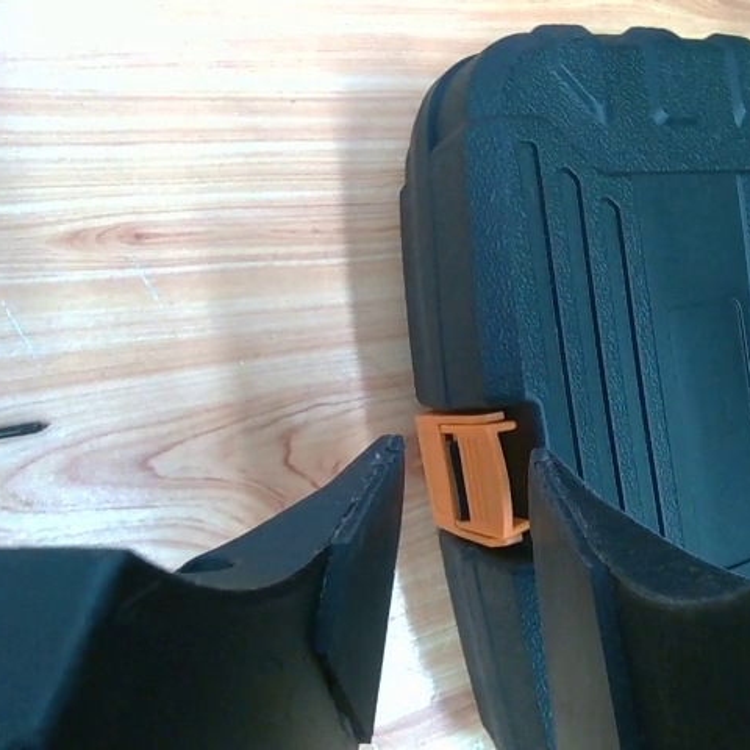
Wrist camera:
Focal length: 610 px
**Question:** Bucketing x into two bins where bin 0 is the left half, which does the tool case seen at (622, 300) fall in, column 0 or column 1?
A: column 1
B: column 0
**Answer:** A: column 1

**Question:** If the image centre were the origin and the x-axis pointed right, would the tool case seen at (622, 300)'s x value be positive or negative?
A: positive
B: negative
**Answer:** A: positive

